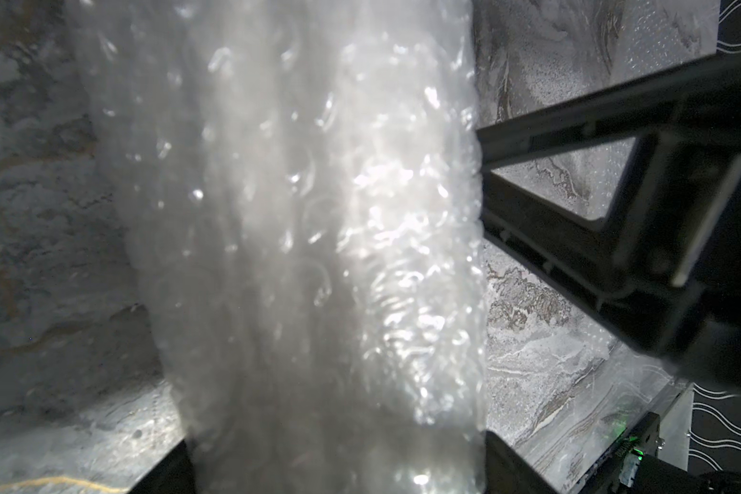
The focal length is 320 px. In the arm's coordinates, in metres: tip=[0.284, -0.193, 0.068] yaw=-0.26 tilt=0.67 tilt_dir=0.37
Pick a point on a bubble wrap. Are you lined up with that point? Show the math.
Bubble wrap: at (286, 118)
Where the gripper would land if lowered vertically: (346, 455)
Gap right in the image ~ -0.026 m
Gap up in the image ~ 0.079 m
Image right, in the arm's axes = (cos(yaw), sin(yaw)) = (cos(-0.26), sin(-0.26)) = (0.966, -0.257)
Image up, in the arm's axes = (-sin(yaw), cos(yaw)) = (0.257, 0.966)
Move = gap right * image right + gap up * image up = -0.026 * (0.966, -0.257) + 0.079 * (0.257, 0.966) = (-0.005, 0.083) m
Goal = tip + move = (0.284, -0.193) + (-0.005, 0.083) = (0.279, -0.110) m
Length of the move = sqrt((-0.005)**2 + 0.083**2) = 0.083 m
Lined up (within 0.02 m)? 0.083 >= 0.02, so no
